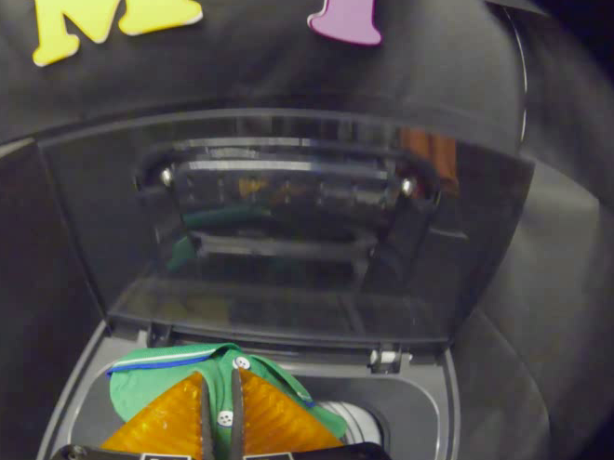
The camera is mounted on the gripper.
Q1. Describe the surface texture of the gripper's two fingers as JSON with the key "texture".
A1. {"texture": "ridged"}

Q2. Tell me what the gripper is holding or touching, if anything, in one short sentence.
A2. The gripper appears to be touching a green piece of cloth with light buttons.

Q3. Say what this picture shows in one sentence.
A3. A gripper with two orange fingers reaches toward a green cloth item with buttons in a grey compartment, below a raised, see-through dark lid and a black surface with yellow and purple letter shapes.

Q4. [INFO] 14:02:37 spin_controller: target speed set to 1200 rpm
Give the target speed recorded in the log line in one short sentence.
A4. The target speed is 1200 rpm.

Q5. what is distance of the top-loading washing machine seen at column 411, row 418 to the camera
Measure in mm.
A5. About 202 mm

